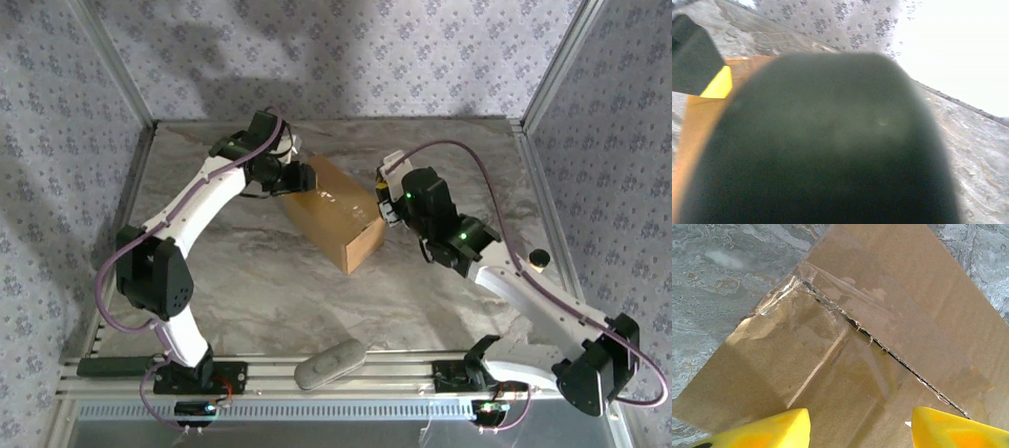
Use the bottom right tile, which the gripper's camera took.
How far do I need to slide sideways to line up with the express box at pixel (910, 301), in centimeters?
Approximately 2.3 centimeters to the right.

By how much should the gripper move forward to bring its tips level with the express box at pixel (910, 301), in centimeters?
2.9 centimeters more.

